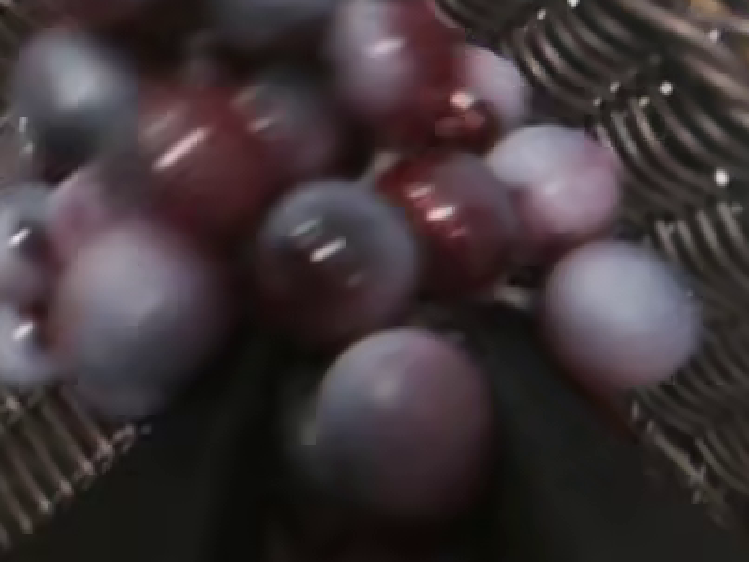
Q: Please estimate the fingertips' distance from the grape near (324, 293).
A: Close to 3.0 cm.
